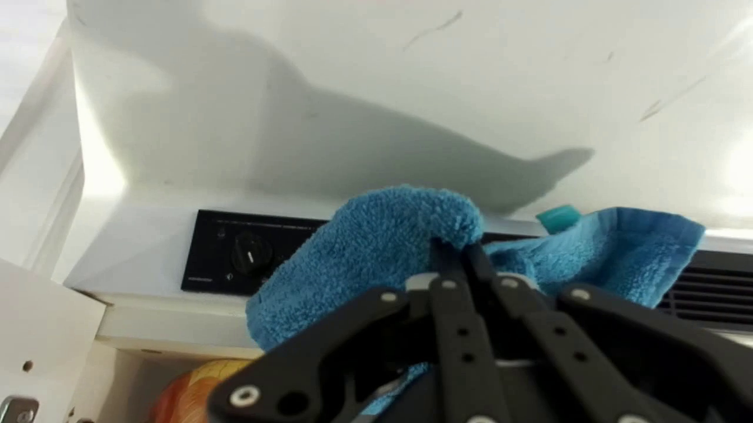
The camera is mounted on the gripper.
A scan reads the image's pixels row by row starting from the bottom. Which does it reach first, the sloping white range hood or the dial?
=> the dial
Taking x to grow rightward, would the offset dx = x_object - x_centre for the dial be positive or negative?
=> negative
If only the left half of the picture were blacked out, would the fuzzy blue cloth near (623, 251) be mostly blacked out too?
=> no
